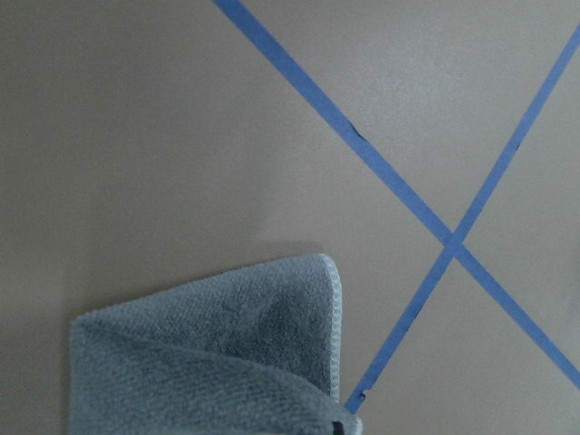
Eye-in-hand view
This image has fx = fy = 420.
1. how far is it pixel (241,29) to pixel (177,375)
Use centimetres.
The direct distance between pixel (241,29) and pixel (177,375) works out to 16.0 centimetres.
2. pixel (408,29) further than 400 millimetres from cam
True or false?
false
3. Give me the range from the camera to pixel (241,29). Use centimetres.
Pixel (241,29) is at a depth of 20.1 centimetres.
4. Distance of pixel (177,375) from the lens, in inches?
Relative to the camera, pixel (177,375) sits at a depth of 7.0 inches.
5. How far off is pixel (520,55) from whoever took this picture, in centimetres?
In this image, the depth of pixel (520,55) is roughly 27.7 centimetres.
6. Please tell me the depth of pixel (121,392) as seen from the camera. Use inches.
The estimated depth of pixel (121,392) from the camera is 6.9 inches.
